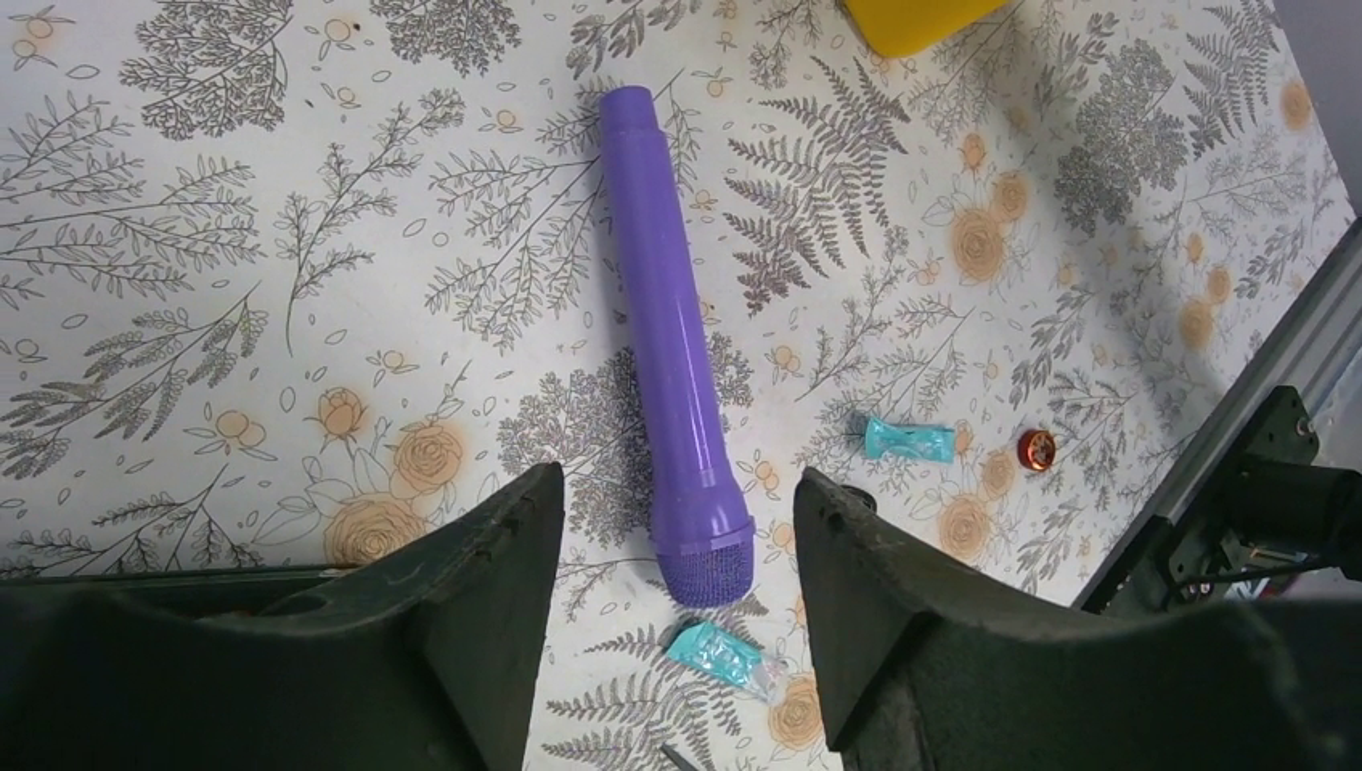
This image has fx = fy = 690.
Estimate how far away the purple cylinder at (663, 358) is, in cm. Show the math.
Physical size ≈ 23.0 cm
Edges: (604, 95), (719, 604)
Apparent size = √((719 − 604)² + (604 − 95)²) = 522 px
Depth = focal length × physical size ÷ apparent size = 690 × 23.0 ÷ 522 = 30.4 cm
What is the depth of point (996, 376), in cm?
42.7
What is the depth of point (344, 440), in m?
0.28
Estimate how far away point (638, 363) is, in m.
0.31
